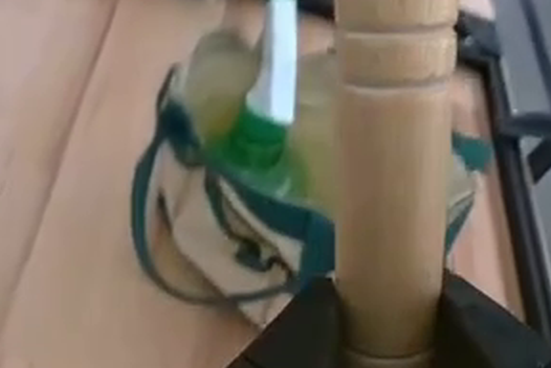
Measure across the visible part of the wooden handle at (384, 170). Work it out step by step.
Physical span ≈ 1.6 cm
Edges: (337, 170), (448, 170)
Apparent span = 448 − 337 = 111 px
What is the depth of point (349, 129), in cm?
8.8
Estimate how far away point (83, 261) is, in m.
0.409
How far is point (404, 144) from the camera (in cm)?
8.6
